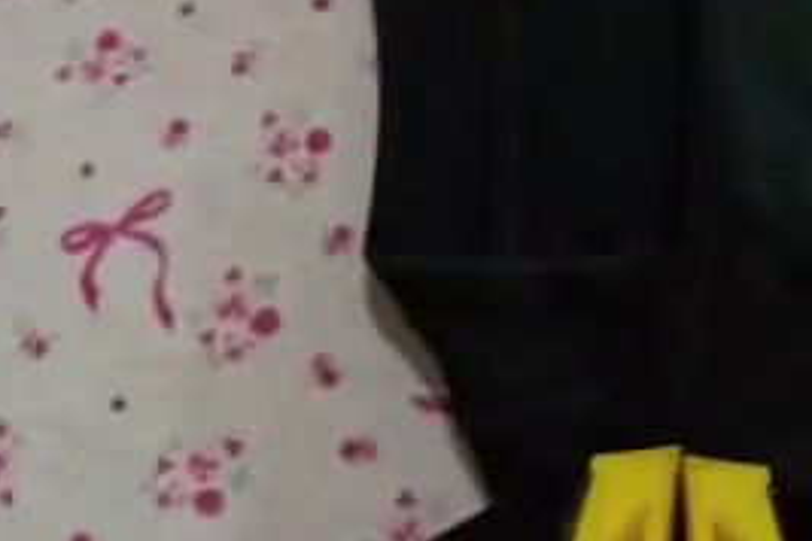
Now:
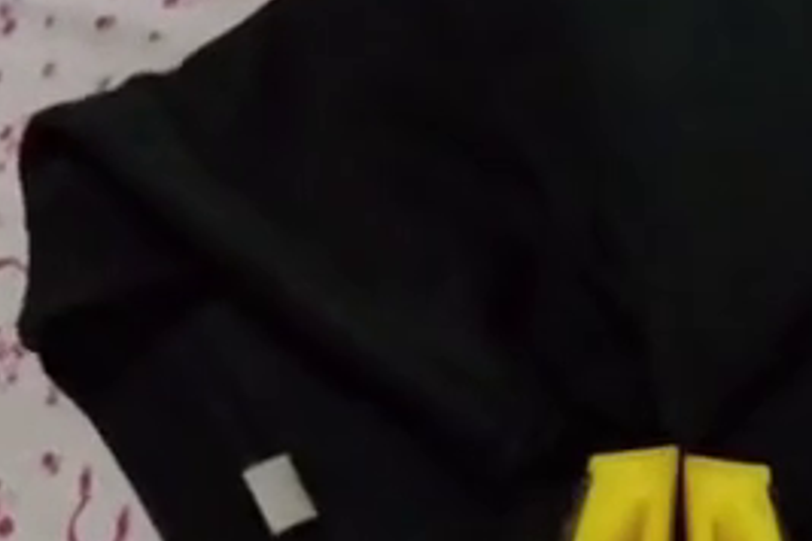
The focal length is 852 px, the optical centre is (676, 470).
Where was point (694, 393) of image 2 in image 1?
out of view
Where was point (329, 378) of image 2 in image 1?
out of view
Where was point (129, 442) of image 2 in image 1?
out of view
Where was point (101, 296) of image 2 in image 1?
out of view
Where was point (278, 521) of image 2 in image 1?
out of view
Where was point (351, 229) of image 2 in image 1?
out of view
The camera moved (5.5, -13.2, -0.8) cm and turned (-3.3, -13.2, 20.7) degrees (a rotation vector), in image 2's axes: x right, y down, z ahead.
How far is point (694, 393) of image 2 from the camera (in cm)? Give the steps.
Same point in image 1: out of view, so can't triangulate
Depth ~ 20.1 cm
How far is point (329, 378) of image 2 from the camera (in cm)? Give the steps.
Same point in image 1: out of view, so can't triangulate
Depth ~ 20.3 cm
